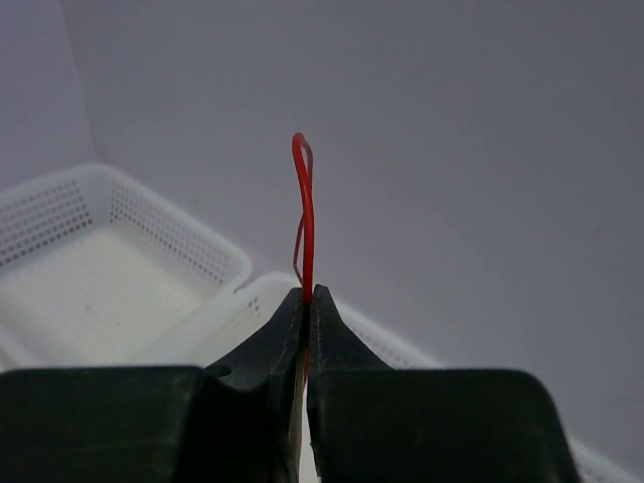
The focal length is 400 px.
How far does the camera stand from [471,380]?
3.3 cm

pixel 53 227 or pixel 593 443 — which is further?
pixel 53 227

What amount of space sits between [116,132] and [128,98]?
0.247ft

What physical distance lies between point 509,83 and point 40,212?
622 mm

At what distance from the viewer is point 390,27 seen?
1.025 ft

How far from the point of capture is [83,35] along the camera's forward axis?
1.675 ft

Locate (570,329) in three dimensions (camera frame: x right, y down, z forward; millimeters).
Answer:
(225, 78, 360)

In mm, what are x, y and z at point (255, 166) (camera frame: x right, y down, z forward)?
(-81, -91, 465)

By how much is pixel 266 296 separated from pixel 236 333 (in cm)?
5.7

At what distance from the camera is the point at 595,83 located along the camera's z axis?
26.3cm

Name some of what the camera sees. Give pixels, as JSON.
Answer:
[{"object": "red wire", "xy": [305, 201]}]

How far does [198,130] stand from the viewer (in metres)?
0.48

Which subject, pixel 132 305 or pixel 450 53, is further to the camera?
pixel 132 305

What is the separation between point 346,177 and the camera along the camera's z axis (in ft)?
1.33

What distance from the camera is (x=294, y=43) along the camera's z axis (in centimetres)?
36.2

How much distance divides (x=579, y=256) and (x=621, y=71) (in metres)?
0.14

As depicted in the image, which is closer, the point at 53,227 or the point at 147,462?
the point at 147,462

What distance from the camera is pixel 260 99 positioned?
16.26 inches
